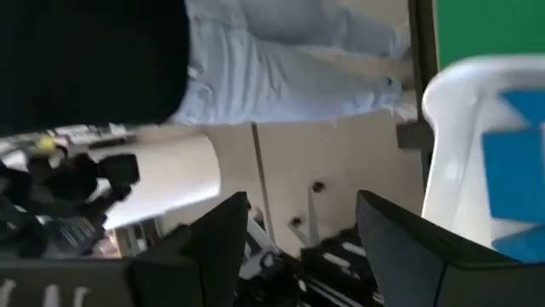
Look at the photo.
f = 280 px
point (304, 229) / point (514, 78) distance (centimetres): 165.0
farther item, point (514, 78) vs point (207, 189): point (207, 189)
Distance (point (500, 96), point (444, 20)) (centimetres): 7.7
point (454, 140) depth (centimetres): 18.1
